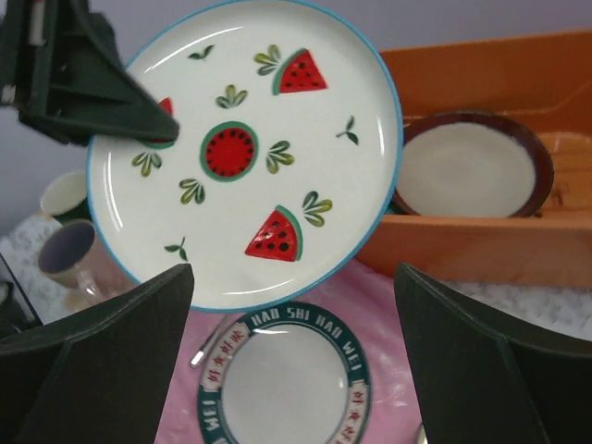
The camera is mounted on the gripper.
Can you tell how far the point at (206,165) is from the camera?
approx. 9.3 inches

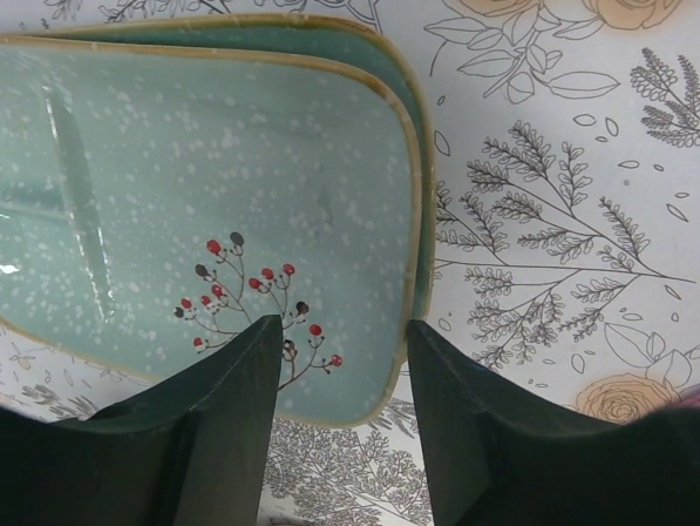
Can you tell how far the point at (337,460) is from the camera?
approx. 9.9 inches

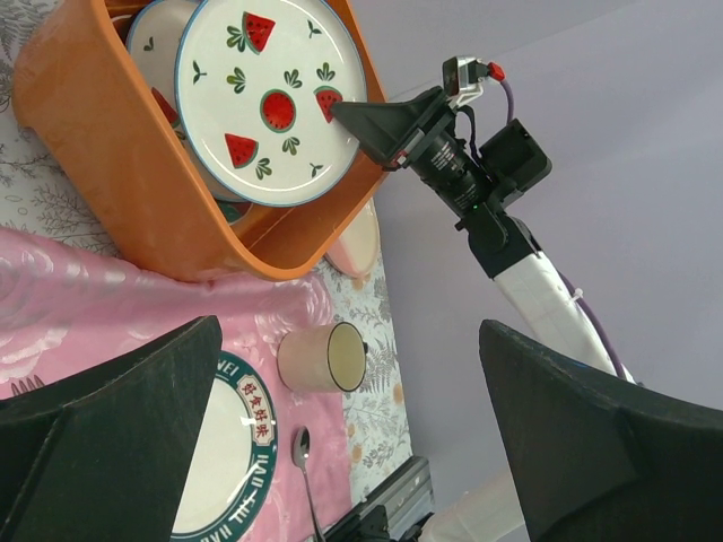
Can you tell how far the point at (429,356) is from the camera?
approx. 34.7 inches

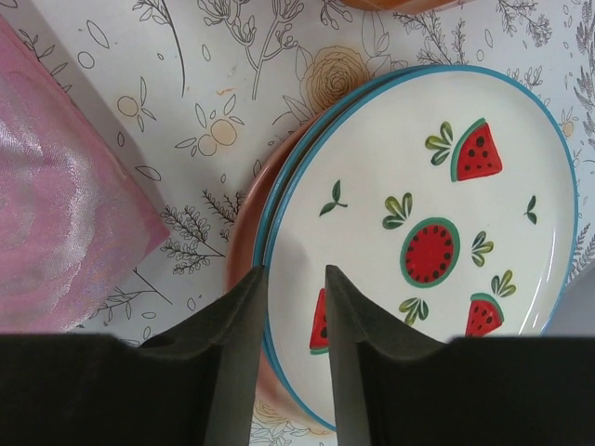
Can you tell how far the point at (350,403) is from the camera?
approx. 2.9 inches

